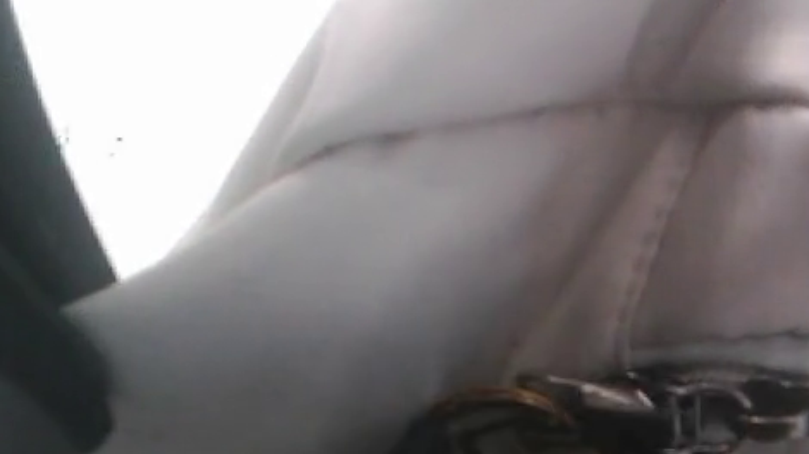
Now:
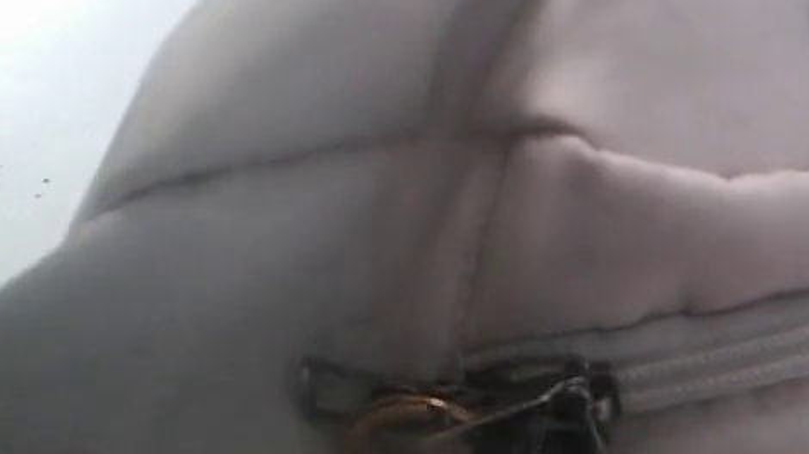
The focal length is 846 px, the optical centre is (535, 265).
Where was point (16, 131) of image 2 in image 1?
[101, 90]
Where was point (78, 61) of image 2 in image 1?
[165, 20]
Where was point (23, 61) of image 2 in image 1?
[109, 17]
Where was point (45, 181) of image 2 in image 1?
[131, 144]
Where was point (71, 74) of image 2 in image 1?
[158, 34]
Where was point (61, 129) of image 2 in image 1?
[147, 91]
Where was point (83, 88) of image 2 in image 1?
[171, 49]
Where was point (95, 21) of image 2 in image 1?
out of view
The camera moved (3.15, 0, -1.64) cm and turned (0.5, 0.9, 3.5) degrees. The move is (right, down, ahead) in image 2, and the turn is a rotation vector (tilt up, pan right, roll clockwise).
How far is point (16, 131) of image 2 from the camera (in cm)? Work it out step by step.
In image 1: (101, 90)
Lens distortion: small
Without the rotation = (101, 90) rotated by (-0.5, -0.9, -3.5) degrees = (75, 124)
Shift in x = 75 - 16 = 59 px
Pixels from centre = 75 - 535 = -460 px
Depth = (focal length * move right - pixels from centre * move ahead) / shift = (846 * 3.15 - (-460) * (-1.64)) / 59 = (2664.9 - 754.4) / 59 = 1910.5 / 59 = 32.4 cm
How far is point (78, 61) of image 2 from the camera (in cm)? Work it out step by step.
In image 1: (165, 20)
Lens distortion: small
Without the rotation = (165, 20) rotated by (-0.5, -0.9, -3.5) degrees = (136, 50)
Shift in x = 136 - 78 = 58 px
Pixels from centre = 136 - 535 = -399 px
Depth = (focal length * move right - pixels from centre * move ahead) / shift = (846 * 3.15 - (-399) * (-1.64)) / 58 = (2664.9 - 654.36) / 58 = 2010.54 / 58 = 34.7 cm
